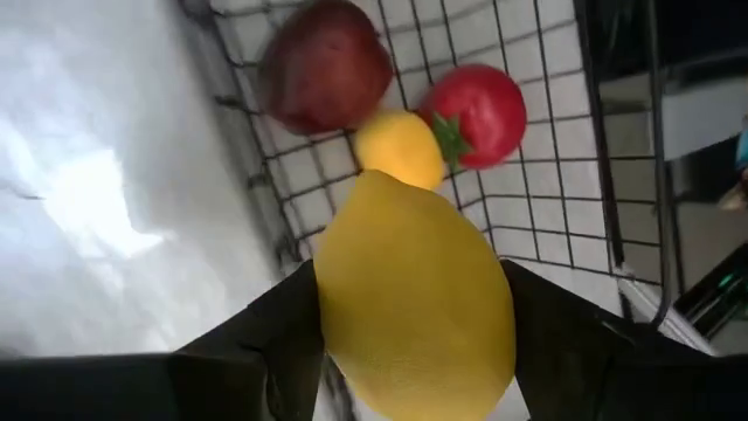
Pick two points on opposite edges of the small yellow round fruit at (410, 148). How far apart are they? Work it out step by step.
Physical size ≈ 5.9 cm
Edge pixels: (356, 131), (442, 159)
Apparent size = sqrt((442 - 356)^2 + (159 - 131)^2) = 90 px
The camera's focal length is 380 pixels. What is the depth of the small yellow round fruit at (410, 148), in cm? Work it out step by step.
Depth = focal length * physical size / apparent size = 380 * 5.9 / 90 = 24.9 cm
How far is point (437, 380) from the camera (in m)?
0.081
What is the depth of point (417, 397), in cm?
8.2
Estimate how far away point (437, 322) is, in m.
0.081
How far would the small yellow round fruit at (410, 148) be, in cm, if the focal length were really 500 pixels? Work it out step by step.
Depth = focal length * physical size / apparent size = 500 * 5.9 / 90 = 32.8 cm
